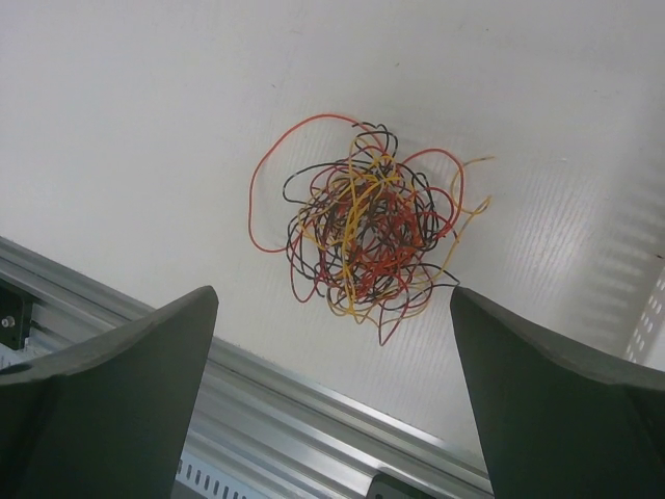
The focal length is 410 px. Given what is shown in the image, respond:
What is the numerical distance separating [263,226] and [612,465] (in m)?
0.302

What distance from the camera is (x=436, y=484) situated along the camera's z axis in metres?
0.323

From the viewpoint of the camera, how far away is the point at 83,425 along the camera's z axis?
7.3 cm

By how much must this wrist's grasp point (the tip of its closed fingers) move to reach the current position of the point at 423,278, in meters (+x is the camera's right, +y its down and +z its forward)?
(0.069, 0.000, 0.155)

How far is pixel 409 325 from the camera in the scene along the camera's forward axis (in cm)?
31.2

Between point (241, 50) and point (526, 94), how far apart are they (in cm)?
22.1

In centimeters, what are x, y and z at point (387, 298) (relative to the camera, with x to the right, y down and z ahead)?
(3.9, 3.2, 29.7)

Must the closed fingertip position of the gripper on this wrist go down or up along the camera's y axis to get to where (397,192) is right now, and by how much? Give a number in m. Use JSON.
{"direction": "up", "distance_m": 0.062}

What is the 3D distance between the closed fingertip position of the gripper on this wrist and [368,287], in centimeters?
14.5

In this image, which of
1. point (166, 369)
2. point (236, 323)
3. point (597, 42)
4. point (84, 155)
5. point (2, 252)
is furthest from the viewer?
point (2, 252)

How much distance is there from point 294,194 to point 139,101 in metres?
0.176

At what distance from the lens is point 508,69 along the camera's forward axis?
268 mm

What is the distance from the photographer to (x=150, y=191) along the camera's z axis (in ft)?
1.237

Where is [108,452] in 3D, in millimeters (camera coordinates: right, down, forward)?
(-46, 40, 81)

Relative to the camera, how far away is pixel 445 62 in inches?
11.02

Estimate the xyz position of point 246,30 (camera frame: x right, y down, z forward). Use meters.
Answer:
(-0.070, -0.181, 0.325)

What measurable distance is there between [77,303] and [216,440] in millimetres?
209

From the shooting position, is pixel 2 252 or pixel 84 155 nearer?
pixel 84 155

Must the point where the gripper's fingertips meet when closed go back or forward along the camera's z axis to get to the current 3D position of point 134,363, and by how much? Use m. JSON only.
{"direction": "back", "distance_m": 0.058}

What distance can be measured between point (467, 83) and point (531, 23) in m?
0.052

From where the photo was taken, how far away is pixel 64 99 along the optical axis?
397 millimetres

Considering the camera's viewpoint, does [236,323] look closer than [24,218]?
Yes

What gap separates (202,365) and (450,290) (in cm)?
20.8

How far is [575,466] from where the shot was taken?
0.243 feet

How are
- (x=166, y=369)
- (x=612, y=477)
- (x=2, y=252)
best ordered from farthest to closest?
(x=2, y=252) > (x=166, y=369) > (x=612, y=477)

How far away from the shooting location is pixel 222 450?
0.387 m

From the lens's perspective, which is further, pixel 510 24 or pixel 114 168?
pixel 114 168
